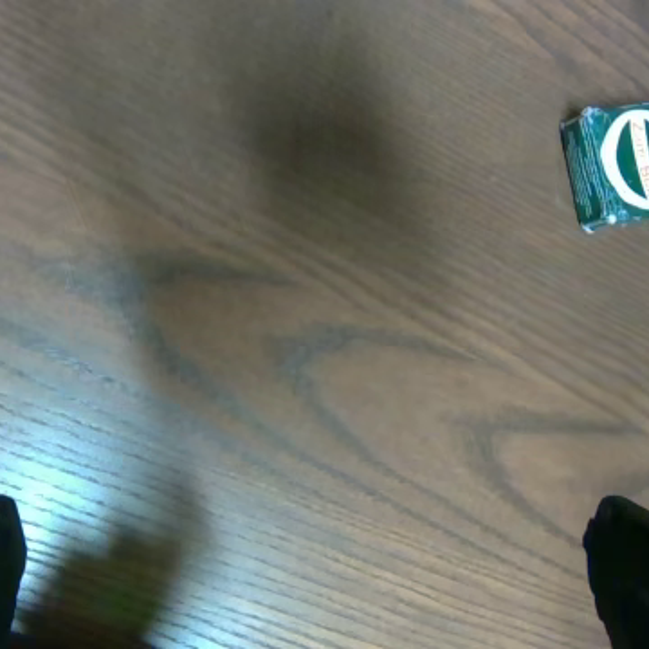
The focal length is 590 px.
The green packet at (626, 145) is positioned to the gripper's right.
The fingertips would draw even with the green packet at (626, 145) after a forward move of 25.7 centimeters.
